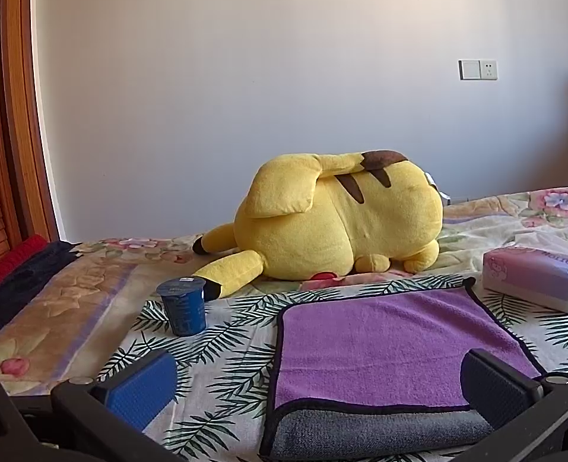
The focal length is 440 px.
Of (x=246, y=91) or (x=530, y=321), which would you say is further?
(x=246, y=91)

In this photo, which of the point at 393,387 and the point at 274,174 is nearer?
the point at 393,387

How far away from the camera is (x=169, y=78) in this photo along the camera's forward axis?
1.668m

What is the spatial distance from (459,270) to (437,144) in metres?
1.105

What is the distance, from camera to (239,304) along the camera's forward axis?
25.59 inches

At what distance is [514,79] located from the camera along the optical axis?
159.4 centimetres

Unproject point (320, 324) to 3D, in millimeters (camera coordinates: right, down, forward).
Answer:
(46, 119, 555)

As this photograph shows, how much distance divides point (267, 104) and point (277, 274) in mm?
1102

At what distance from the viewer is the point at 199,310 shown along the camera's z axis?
0.572 meters

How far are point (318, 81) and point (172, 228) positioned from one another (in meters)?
0.850

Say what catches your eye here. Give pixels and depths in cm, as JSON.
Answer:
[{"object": "tissue pack", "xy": [538, 276], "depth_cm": 51.7}, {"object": "yellow plush toy", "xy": [336, 219], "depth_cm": 75.5}, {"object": "floral bedspread", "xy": [21, 344], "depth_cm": 54.7}, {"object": "blue cup", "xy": [183, 309], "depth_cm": 55.7}, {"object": "purple towel", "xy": [377, 356], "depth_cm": 46.3}]

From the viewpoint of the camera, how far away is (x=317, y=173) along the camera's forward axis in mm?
765

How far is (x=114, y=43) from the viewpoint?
5.359 feet

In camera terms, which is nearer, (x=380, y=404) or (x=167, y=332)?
(x=380, y=404)

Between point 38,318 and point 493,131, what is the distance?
5.658 feet

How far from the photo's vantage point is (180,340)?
559 millimetres

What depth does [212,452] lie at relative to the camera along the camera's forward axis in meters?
0.334

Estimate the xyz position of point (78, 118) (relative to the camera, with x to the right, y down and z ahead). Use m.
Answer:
(-0.894, -0.488, 1.725)
